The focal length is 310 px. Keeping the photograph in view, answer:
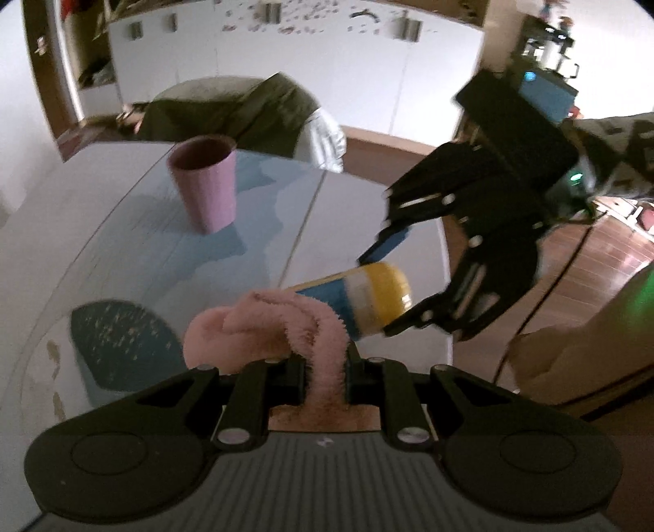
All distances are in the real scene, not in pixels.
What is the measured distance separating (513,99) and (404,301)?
0.169 meters

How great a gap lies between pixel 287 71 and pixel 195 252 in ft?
5.779

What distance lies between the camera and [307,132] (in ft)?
1.976

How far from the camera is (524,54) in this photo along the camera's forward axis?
1244mm

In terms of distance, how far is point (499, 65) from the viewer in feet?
4.744

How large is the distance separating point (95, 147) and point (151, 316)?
48.5 centimetres

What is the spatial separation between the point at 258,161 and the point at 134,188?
0.681ft

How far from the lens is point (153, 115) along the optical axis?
0.620m

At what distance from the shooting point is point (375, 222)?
396 mm

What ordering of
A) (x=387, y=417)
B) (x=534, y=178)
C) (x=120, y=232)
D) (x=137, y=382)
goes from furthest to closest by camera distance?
(x=120, y=232) > (x=137, y=382) > (x=534, y=178) > (x=387, y=417)

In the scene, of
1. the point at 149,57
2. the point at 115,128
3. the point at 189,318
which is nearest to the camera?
the point at 189,318

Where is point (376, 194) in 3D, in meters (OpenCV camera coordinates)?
(0.076, -0.114, 0.432)

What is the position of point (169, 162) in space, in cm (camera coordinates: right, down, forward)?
(-16.6, -11.7, 28.2)

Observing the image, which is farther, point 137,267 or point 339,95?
point 339,95

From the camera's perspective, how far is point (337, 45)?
56.08 inches

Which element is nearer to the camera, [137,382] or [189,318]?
[137,382]

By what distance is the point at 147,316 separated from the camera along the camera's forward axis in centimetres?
28.5

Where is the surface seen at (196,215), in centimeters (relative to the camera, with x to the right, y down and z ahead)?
(-14.8, -6.6, 32.9)

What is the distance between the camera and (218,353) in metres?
0.145

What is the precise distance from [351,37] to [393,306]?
178.1 cm

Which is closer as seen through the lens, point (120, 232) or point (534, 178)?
point (534, 178)

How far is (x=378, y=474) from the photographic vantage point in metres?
0.046

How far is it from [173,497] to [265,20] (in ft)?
6.719
